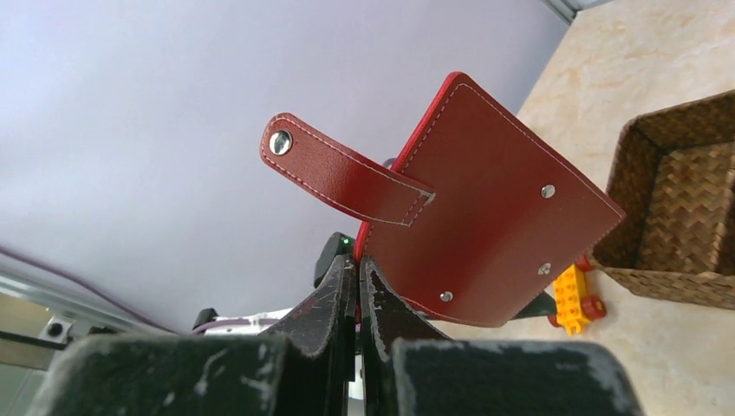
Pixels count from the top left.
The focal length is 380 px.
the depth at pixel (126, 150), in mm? 676 mm, roughly.
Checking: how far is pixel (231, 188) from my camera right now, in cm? I'd estimate 73.7 cm.
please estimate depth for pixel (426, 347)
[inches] Looks like 1.3 in.
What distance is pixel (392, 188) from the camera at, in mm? The camera is 138 mm from pixel (392, 188).
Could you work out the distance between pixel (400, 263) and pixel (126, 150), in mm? My estimate is 698 mm.
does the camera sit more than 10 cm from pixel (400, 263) Yes.
